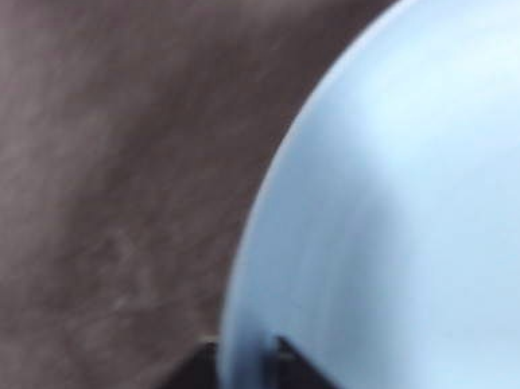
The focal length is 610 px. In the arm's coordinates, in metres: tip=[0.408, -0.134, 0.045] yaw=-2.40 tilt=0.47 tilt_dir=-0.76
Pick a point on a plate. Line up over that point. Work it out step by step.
Plate: at (454, 245)
Going straight down, the gripper lands at: (248, 354)
Gap right in the image ≈ 0.053 m
Gap up in the image ≈ 0.026 m
Image right, in the arm's axes = (cos(yaw), sin(yaw)) = (cos(-2.40), sin(-2.40)) = (-0.737, -0.675)
Image up, in the arm's axes = (-sin(yaw), cos(yaw)) = (0.675, -0.737)
Move = gap right × image right + gap up × image up = 0.053 × (-0.737, -0.675) + 0.026 × (0.675, -0.737) = (-0.022, -0.055) m
Goal = tip + move = (0.408, -0.134) + (-0.022, -0.055) = (0.386, -0.189) m
Distance to move = √((-0.022)² + (-0.055)²) = 0.059 m
Lined up already (within 0.02 m)? 0.059 ≥ 0.02, so no
